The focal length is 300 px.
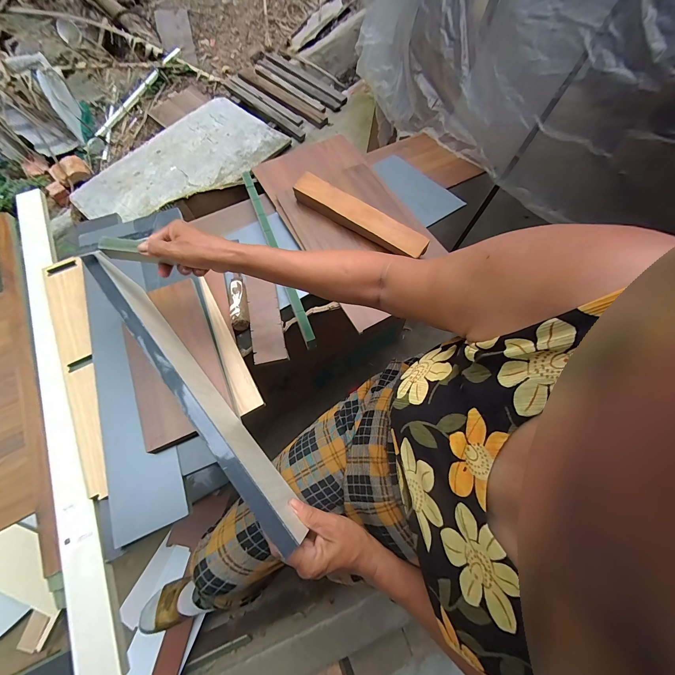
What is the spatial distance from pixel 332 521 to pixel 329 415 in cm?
17.1

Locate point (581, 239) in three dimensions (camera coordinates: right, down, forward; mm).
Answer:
(154, -62, 189)

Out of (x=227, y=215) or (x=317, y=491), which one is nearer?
(x=317, y=491)

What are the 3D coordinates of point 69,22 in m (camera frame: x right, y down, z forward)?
(-1.295, -1.522, 1.446)

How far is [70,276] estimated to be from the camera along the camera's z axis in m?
0.564

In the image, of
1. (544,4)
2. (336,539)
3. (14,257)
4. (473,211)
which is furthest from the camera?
(473,211)

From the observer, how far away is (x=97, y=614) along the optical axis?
1.248 feet

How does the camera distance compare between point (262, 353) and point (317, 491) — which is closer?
point (317, 491)

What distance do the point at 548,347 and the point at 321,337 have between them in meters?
0.866

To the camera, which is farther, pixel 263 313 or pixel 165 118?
pixel 165 118

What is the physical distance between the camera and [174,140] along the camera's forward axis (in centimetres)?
139.3

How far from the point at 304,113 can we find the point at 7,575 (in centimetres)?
203.1

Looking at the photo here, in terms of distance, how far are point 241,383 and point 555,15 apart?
0.807 m

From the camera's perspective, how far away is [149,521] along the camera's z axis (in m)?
0.395

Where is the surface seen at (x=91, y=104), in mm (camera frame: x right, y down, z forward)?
(-1192, -1127, 1451)

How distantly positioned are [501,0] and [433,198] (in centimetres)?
34.6

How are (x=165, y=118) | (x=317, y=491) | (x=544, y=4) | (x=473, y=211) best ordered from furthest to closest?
(x=165, y=118), (x=473, y=211), (x=544, y=4), (x=317, y=491)

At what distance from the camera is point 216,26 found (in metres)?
1.680

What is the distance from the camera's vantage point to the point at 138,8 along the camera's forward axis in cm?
162.6

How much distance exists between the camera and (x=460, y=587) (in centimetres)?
24.0

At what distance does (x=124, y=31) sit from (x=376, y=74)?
1.423 m

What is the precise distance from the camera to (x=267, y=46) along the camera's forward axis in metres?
1.658

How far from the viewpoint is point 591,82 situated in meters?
0.486
